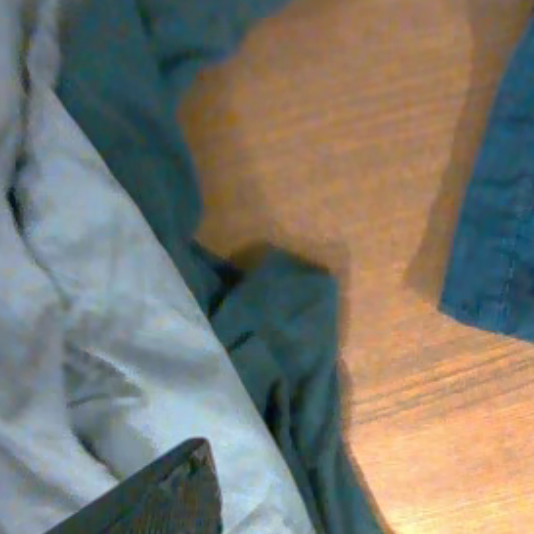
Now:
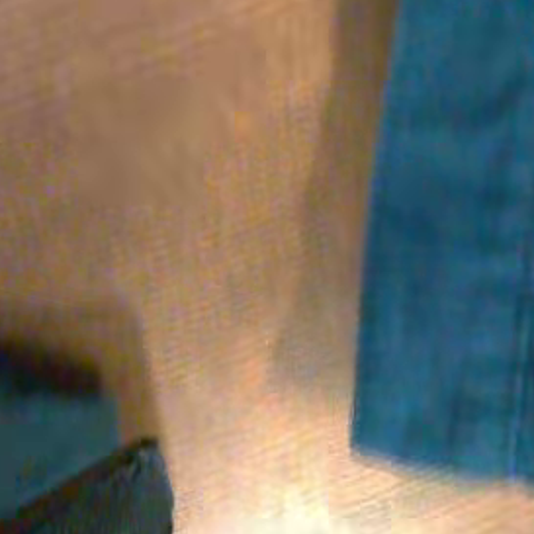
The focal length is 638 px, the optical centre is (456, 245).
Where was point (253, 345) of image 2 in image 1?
[396, 269]
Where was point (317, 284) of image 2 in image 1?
[429, 246]
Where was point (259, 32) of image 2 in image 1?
[421, 141]
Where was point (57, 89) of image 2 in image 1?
[336, 152]
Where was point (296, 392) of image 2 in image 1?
[412, 291]
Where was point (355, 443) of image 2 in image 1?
[437, 311]
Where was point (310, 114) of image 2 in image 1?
[437, 175]
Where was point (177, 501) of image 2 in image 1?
[351, 335]
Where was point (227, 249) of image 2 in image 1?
[394, 226]
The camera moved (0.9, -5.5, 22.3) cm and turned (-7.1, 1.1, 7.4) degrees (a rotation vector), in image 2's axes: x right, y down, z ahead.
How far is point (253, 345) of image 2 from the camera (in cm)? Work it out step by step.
Match in image 1: (396, 269)
Lens distortion: small
Without the rotation = (396, 269) rotated by (7.1, -1.1, -7.4) degrees = (382, 198)
Shift in y = 198 - 345 = -147 px
Pixels from centre = 198 - 245 = -47 px
Depth = (focal length * move down - pixels from centre * move ahead) / shift = (638 * (-5.5) - (-47) * 22.3) / (-147) = (-3509 - (-1048.1)) / (-147) = -2460.9 / (-147) = 16.7 cm
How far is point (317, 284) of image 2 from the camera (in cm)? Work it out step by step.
Match in image 1: (429, 246)
Lens distortion: small
Without the rotation = (429, 246) rotated by (7.1, -1.1, -7.4) degrees = (412, 171)
Shift in y = 171 - 284 = -113 px
Pixels from centre = 171 - 245 = -74 px
Depth = (focal length * move down - pixels from centre * move ahead) / shift = (638 * (-5.5) - (-74) * 22.3) / (-113) = (-3509 - (-1650.2)) / (-113) = -1858.8 / (-113) = 16.4 cm
